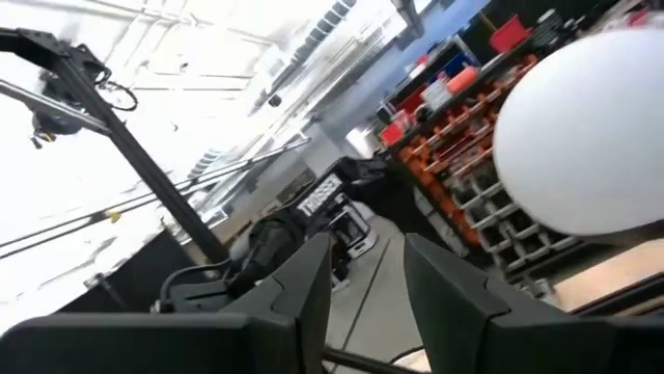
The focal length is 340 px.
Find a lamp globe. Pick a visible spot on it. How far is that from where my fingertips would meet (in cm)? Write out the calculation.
Where the fingertips would meet: pixel (365, 245), depth ~ 10.9 cm
Lamp globe: pixel (581, 135), depth ~ 28.8 cm
Ahead = object depth - fingertip depth = 28.8 - 10.9 = 17.9 cm
Right of the fingertips ~ 20.5 cm
Down from the fingertips ~ -6.5 cm
Total distance = sqrt(ahead**2 + right**2 + down**2) = sqrt(17.9**2 + 20.5**2 + (-6.5)**2) = 28.0 cm
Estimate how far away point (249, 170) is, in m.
5.12
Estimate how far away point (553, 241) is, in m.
1.96
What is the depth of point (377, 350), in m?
2.68
